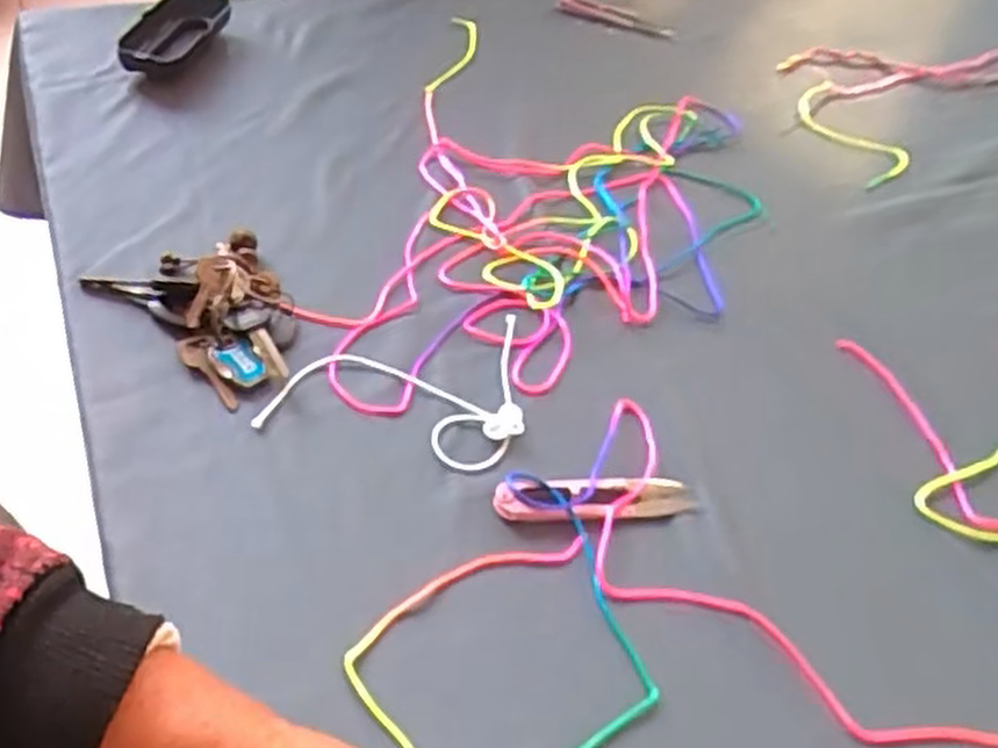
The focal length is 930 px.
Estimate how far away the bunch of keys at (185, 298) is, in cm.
53.1
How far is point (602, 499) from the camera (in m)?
0.458
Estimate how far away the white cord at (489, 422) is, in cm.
51.0
